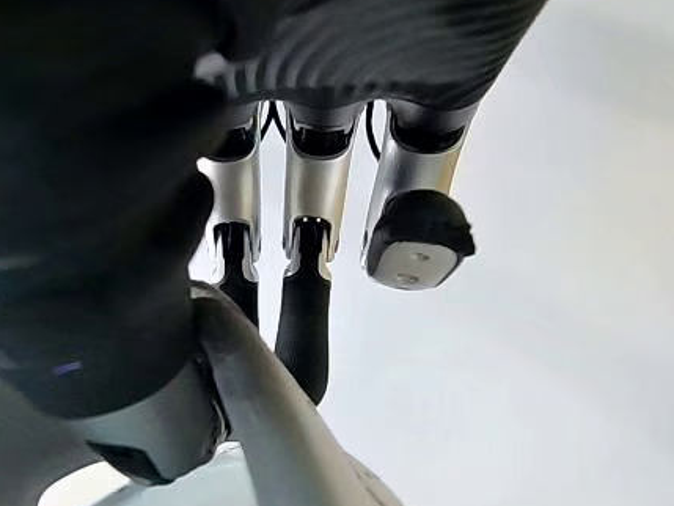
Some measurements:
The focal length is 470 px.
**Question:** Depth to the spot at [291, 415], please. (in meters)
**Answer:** around 0.074 meters

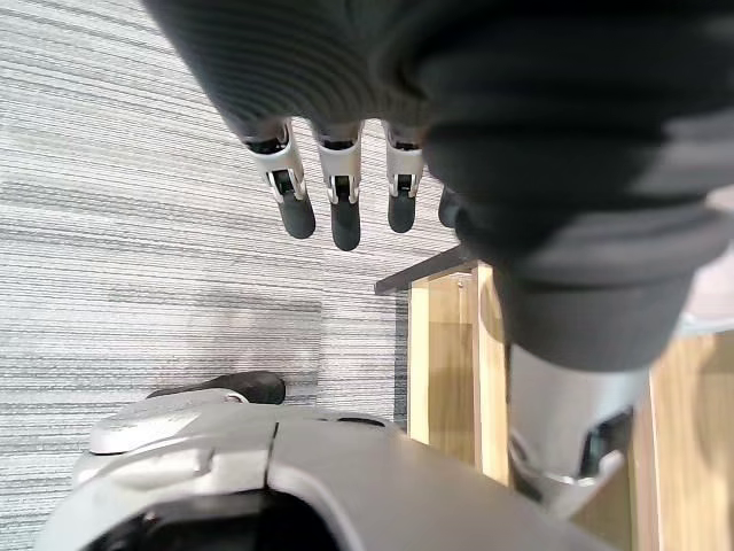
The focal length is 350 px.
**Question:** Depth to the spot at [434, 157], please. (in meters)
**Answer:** around 0.056 meters

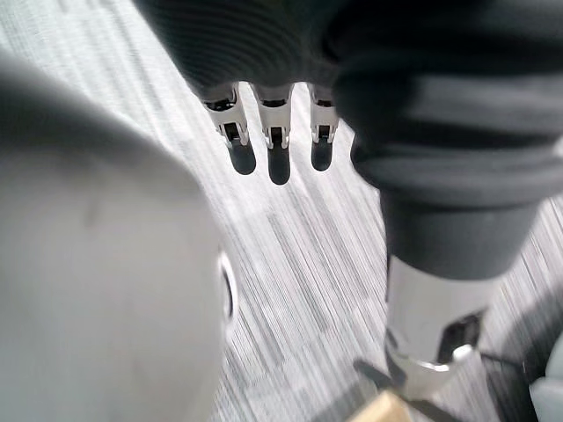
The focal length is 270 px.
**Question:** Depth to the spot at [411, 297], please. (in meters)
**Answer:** around 0.070 meters

